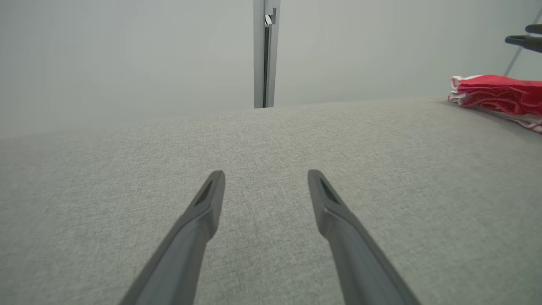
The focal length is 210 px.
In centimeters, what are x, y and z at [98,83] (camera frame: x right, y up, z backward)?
(-43.3, 19.6, -50.2)

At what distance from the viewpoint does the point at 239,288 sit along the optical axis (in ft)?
0.349

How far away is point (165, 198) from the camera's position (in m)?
0.155

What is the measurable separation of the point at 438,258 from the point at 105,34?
678 millimetres

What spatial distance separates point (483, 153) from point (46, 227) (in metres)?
0.400

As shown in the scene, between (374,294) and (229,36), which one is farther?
(229,36)

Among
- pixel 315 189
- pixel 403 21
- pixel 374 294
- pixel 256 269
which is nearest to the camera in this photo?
pixel 374 294

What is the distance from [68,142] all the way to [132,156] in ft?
0.325

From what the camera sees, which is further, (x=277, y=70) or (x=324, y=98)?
(x=324, y=98)

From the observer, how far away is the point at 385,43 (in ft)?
2.130

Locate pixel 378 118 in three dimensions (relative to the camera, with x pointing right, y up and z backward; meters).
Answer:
(0.153, 0.062, -0.297)

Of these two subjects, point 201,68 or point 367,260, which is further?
point 201,68

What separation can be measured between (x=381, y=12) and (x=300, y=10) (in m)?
0.256

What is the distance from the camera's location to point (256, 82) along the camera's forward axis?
2.060 ft

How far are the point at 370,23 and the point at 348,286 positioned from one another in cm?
74.8

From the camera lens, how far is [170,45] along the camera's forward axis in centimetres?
50.5

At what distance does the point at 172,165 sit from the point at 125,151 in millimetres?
64

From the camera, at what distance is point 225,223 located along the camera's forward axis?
0.453ft

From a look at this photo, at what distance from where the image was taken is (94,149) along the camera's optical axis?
213 mm

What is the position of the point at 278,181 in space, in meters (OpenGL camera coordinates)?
(0.006, -0.016, -0.173)

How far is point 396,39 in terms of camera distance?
2.135 ft

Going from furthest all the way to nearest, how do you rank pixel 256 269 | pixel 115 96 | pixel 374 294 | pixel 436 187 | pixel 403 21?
pixel 403 21 > pixel 115 96 > pixel 436 187 > pixel 256 269 > pixel 374 294

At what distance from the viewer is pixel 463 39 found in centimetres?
71.5
